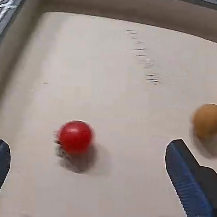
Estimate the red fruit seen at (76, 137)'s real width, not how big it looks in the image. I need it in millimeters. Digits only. 22
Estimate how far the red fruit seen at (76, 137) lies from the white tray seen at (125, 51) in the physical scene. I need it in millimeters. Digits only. 97
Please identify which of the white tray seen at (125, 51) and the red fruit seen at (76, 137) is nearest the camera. red fruit
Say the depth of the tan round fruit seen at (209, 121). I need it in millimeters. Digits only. 156
